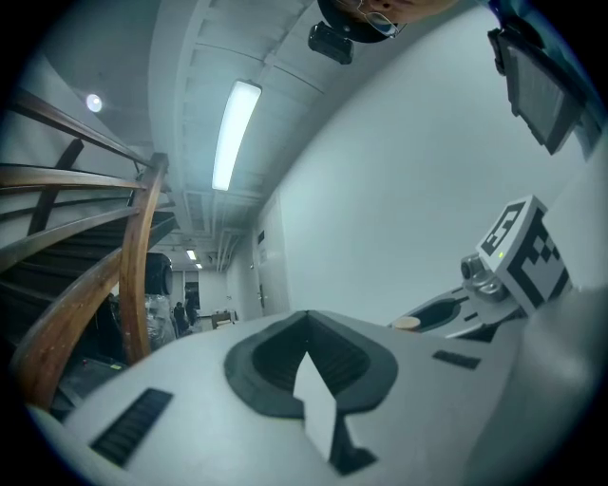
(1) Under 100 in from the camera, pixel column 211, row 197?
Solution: yep
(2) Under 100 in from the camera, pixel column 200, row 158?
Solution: yep
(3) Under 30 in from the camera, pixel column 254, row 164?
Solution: nope
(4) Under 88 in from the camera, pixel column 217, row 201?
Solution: yep
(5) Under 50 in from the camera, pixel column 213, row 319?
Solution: nope
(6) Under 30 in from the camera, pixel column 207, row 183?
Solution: nope
